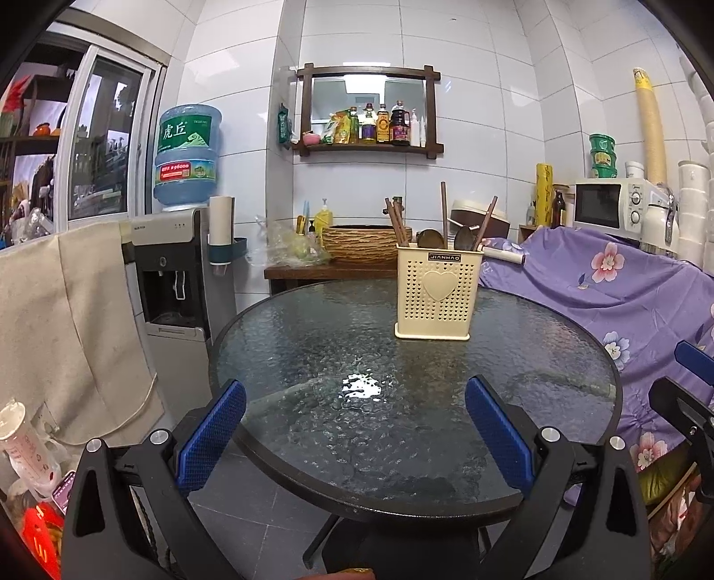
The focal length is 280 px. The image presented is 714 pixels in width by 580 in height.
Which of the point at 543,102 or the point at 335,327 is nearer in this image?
the point at 335,327

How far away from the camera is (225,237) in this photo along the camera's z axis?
32.46 inches

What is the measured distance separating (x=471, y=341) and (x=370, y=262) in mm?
648

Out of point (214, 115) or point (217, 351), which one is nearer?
point (217, 351)

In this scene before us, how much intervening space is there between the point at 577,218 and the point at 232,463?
186.6 cm

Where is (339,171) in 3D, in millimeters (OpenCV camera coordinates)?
(-88, -664, 1306)

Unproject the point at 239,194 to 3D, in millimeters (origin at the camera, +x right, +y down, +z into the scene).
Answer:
(-468, -421, 969)

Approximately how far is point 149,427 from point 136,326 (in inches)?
16.74

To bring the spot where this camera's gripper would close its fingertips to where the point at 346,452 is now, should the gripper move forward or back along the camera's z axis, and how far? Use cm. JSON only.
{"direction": "forward", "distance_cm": 9.7}

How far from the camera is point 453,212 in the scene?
1212 millimetres

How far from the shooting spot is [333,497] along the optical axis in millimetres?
175

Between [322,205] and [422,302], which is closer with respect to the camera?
[422,302]

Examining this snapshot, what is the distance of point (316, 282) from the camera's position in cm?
104.5

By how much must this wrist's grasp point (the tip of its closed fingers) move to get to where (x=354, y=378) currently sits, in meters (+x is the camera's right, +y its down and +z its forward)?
(-0.003, 0.068, 0.220)

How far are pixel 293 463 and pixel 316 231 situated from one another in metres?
1.193

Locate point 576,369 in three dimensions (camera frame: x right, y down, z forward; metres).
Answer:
(0.358, 0.113, 0.329)

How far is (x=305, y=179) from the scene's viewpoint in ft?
4.334

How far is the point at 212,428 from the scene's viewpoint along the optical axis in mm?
79

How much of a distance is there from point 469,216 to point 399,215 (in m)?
0.827

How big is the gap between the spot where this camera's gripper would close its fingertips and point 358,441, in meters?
0.151

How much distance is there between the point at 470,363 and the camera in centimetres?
37.7

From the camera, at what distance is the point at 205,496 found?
0.711m

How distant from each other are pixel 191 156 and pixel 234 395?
976mm

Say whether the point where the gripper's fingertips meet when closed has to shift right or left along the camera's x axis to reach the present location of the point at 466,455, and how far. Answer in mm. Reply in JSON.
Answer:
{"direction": "right", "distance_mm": 104}

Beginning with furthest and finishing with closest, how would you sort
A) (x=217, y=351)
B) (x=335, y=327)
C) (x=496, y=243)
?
(x=496, y=243)
(x=335, y=327)
(x=217, y=351)

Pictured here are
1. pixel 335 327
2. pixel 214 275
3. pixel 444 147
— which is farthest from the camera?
pixel 444 147

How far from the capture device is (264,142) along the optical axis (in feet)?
2.966
